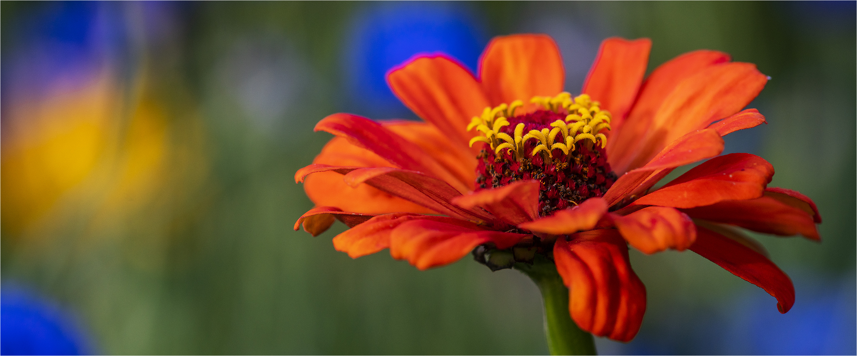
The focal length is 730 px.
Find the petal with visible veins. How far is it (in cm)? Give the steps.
Pixel: (714, 183)
Endpoints: (635, 203), (772, 167)
Span in pixels = √((772 - 635)² + (203 - 167)²) = 142 px
Real span ≈ 1.8 cm
Distance = focal length · real span / span in pixels = 730 · 1.8 / 142 = 9.3 cm
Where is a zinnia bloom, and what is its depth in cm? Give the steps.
Pixel: (561, 171)
Endpoints: (299, 171), (813, 206)
Span in pixels = √((813 - 299)² + (206 - 171)²) = 515 px
Real span ≈ 7.7 cm
Distance = focal length · real span / span in pixels = 730 · 7.7 / 515 = 10.9 cm
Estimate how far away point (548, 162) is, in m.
0.110
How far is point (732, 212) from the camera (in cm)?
10.3
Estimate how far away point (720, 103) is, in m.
0.107
